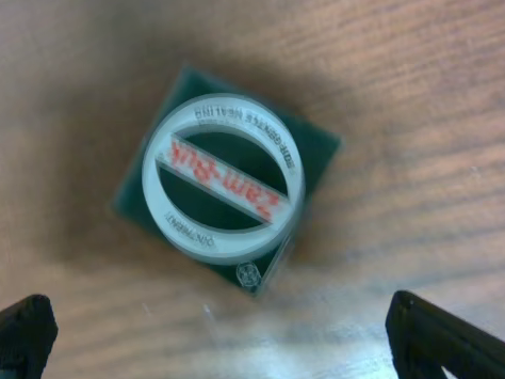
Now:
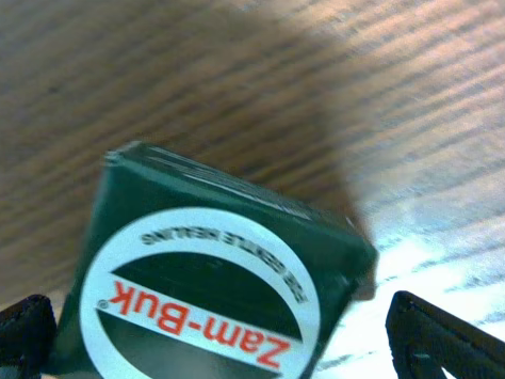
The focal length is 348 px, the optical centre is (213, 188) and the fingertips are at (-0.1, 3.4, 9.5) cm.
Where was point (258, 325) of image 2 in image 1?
[259, 180]
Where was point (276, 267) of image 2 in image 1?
[276, 140]
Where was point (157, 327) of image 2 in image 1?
[193, 175]
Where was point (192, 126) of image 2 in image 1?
[233, 69]
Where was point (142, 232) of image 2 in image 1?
[195, 110]
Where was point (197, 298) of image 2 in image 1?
[221, 155]
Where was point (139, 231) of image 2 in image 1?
[193, 109]
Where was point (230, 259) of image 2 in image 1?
[247, 132]
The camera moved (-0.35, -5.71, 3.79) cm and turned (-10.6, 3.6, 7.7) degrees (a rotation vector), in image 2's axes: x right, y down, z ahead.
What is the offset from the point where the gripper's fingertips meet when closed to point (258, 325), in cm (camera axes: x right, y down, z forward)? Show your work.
In image 1: (259, 180)
Lens distortion: small
Without the rotation = (259, 180) rotated by (10.6, -3.6, -7.7) degrees = (232, 110)
Disparity in y = 110 − 325 = -215 px
Pixels from centre = 110 − 188 = -78 px
Depth = (focal length × move down − pixels from centre × move ahead) / disparity = (348 × (-5.71) − (-78) × 3.79) / (-215) = (-1987.08 − (-295.62)) / (-215) = -1691.46 / (-215) = 7.9 cm
Right of the camera = (x − centre x) × depth / focal length = (258 − 213) × 7.9 / 348 = 1.0 cm
Down from the camera = (y − centre y) × depth / focal length = (325 − 188) × 7.9 / 348 = 3.1 cm
From the fingertips = (right, down, depth) − fingertips = (1.0, 3.1, 7.9) − (-0.1, 3.4, 9.5) = (1.1, -0.3, -1.6) cm
Would the fingertips close on that exact spot? yes
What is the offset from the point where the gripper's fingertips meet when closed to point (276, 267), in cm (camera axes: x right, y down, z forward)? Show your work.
In image 1: (276, 140)
Lens distortion: small
Without the rotation = (276, 140) rotated by (10.6, -3.6, -7.7) degrees = (244, 66)
Disparity in y = 66 − 267 = -201 px
Pixels from centre = 66 − 188 = -122 px
Depth = (focal length × move down − pixels from centre × move ahead) / disparity = (348 × (-5.71) − (-122) × 3.79) / (-201) = (-1987.08 − (-462.38)) / (-201) = -1524.7 / (-201) = 7.6 cm
Right of the camera = (x − centre x) × depth / focal length = (276 − 213) × 7.6 / 348 = 1.4 cm
Down from the camera = (y − centre y) × depth / focal length = (267 − 188) × 7.6 / 348 = 1.7 cm
From the fingertips = (right, down, depth) − fingertips = (1.4, 1.7, 7.6) − (-0.1, 3.4, 9.5) = (1.5, -1.7, -1.9) cm
Would the fingertips close on that exact spot? no
